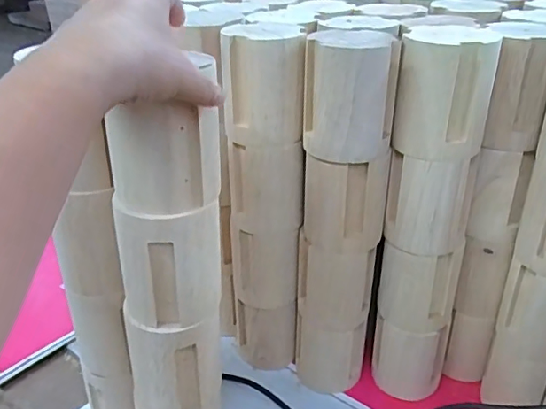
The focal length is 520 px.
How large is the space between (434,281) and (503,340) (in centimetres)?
10.5

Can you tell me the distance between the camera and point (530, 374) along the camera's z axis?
20.38 inches

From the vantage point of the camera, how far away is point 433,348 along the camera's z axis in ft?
1.829

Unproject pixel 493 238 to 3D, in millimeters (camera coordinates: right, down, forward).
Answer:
(222, 34, 519)

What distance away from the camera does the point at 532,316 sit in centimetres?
49.6

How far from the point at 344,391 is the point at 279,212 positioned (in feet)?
0.783

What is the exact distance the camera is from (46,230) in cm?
23.8

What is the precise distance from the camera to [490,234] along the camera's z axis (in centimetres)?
51.9

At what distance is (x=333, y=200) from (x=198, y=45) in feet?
0.641

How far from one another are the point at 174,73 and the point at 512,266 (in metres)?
0.391

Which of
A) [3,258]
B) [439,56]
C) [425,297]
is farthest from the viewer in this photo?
[425,297]

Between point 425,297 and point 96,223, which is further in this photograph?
point 425,297

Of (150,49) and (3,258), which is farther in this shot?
(150,49)

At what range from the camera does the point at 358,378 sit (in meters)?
0.608

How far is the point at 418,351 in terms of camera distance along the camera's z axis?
551mm

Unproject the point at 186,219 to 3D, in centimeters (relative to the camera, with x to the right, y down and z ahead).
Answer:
(-6.2, 1.1, 36.9)

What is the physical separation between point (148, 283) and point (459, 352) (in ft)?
1.264

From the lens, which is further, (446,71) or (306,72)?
(306,72)

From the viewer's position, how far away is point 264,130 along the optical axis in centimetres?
48.0

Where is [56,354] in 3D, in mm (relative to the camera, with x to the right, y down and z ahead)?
(-275, 191, 655)

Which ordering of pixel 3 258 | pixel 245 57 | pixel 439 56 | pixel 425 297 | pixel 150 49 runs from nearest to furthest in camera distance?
pixel 3 258 < pixel 150 49 < pixel 439 56 < pixel 245 57 < pixel 425 297

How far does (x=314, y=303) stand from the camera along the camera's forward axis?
0.549 m

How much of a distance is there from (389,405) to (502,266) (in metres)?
0.207
